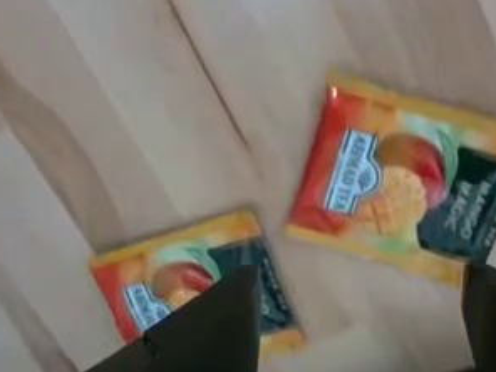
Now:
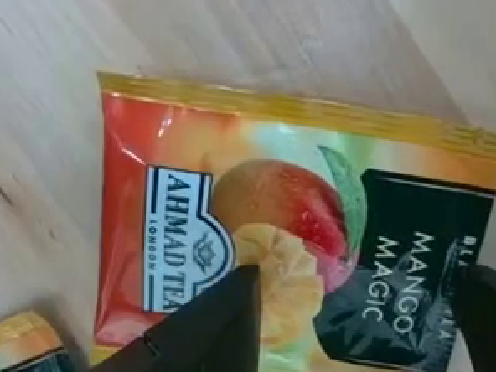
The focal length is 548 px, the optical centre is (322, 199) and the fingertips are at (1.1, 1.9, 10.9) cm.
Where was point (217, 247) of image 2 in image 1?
[372, 176]
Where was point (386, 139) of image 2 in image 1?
[473, 130]
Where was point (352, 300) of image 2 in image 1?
[440, 215]
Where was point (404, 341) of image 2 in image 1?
[465, 243]
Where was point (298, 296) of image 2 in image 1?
[411, 210]
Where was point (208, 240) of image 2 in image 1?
[369, 172]
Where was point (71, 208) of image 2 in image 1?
[288, 147]
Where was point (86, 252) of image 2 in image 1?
[290, 174]
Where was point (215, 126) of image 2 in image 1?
[385, 111]
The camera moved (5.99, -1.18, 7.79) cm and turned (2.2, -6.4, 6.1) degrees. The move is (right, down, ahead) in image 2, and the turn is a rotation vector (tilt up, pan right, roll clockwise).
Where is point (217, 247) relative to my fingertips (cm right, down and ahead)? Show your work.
In image 1: (372, 176)
Lens distortion: small
Without the rotation = (372, 176) rotated by (-2.2, 6.4, -6.1) degrees = (433, 188)
Parallax in x = 433 - 217 = 216 px
Pixels from centre = 433 - 322 = 111 px
Depth = (focal length · move right - pixels from centre · move ahead) / parallax = (548 · 5.99 - 111 · 7.79) / 216 = (3282.52 - 864.69) / 216 = 2417.83 / 216 = 11.2 cm
Right of the camera = (x - centre x) · depth / focal length = (217 - 322) · 11.2 / 548 = -2.1 cm
Down from the camera = (y - centre y) · depth / focal length = (247 - 199) · 11.2 / 548 = 1.0 cm
Offset = (right, down, depth) - fingertips = (-2.1, 1.0, 11.2) - (1.1, 1.9, 10.9) = (-3.2, -0.9, 0.3) cm
Would closing now pinch that exact spot? maybe
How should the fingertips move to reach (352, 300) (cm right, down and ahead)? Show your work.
In image 1: (440, 215)
Lens distortion: small
Without the rotation = (440, 215) rotated by (-2.2, 6.4, -6.1) degrees = (508, 221)
Parallax in x = 508 - 352 = 156 px
Pixels from centre = 508 - 322 = 186 px
Depth = (focal length · move right - pixels from centre · move ahead) / parallax = (548 · 5.99 - 186 · 7.79) / 156 = (3282.52 - 1448.94) / 156 = 1833.58 / 156 = 11.8 cm
Right of the camera = (x - centre x) · depth / focal length = (352 - 322) · 11.8 / 548 = 0.6 cm
Down from the camera = (y - centre y) · depth / focal length = (300 - 199) · 11.8 / 548 = 2.2 cm
Offset = (right, down, depth) - fingertips = (0.6, 2.2, 11.8) - (1.1, 1.9, 10.9) = (-0.5, 0.3, 0.9) cm
Would closing now pinch that exact spot? maybe
